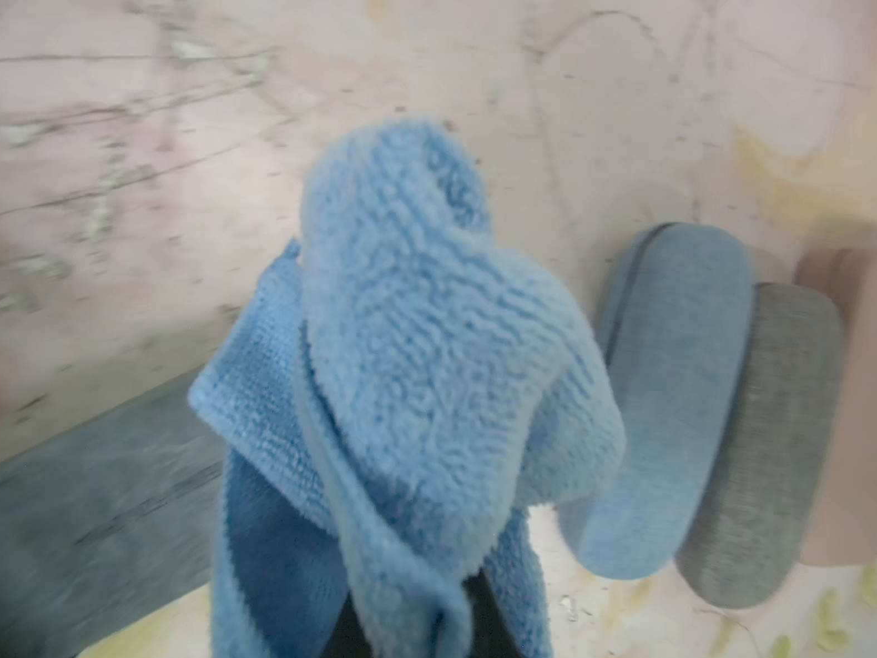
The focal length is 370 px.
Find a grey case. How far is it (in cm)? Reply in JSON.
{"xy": [767, 450], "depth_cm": 18.3}
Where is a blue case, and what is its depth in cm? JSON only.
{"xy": [675, 404], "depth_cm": 17.1}
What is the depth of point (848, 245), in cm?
22.5
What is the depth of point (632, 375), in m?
0.170
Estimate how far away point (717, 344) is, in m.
0.172
